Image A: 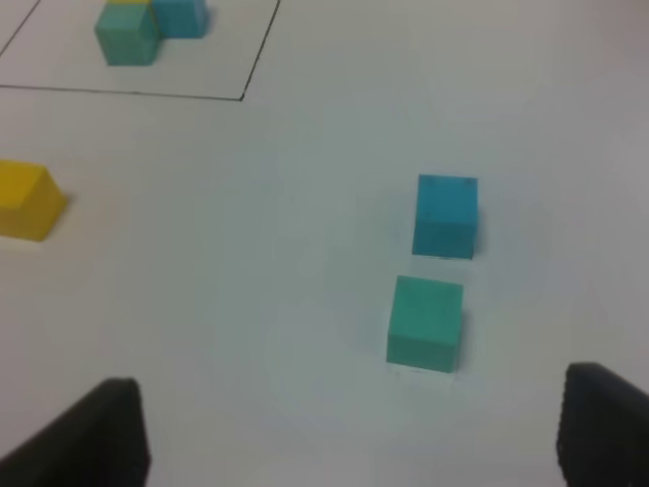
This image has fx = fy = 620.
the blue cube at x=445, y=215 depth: 40.2 cm
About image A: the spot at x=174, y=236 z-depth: 45.1 cm
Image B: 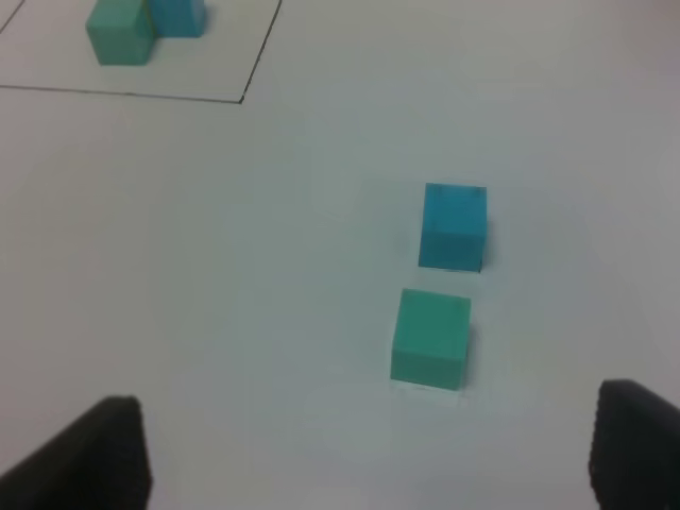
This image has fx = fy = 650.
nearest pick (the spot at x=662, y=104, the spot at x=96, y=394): The spot at x=96, y=394
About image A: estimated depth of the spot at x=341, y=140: 50.9 cm
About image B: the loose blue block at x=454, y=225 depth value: 40.4 cm
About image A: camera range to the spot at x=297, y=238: 44.6 cm
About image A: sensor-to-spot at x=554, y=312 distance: 40.1 cm
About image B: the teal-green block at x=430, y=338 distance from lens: 35.9 cm
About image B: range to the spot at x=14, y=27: 61.5 cm
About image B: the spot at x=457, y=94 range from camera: 54.6 cm
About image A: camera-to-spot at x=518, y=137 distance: 50.3 cm
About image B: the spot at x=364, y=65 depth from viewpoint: 57.2 cm
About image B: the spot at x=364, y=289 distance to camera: 42.5 cm
